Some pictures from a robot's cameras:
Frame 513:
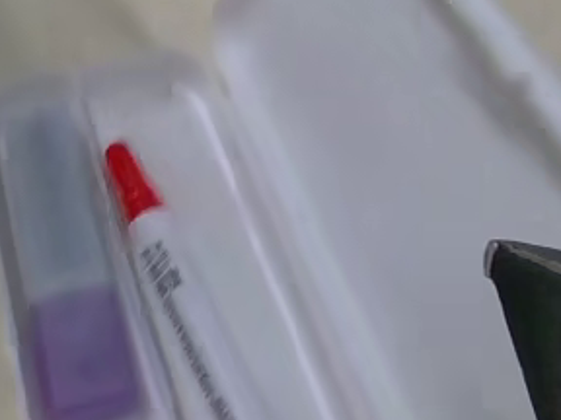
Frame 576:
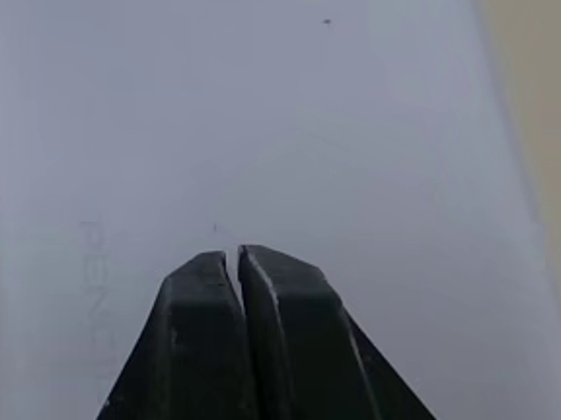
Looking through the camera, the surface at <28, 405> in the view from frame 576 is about 0.107 m away.
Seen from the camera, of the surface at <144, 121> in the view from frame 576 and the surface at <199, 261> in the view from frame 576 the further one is the surface at <144, 121> in the view from frame 576.
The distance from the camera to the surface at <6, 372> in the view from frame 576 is 0.110 m.
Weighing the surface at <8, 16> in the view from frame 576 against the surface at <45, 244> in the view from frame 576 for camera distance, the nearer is the surface at <45, 244> in the view from frame 576.
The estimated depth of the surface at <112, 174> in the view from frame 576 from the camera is 0.114 m.
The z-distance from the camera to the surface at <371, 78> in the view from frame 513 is 0.220 m.
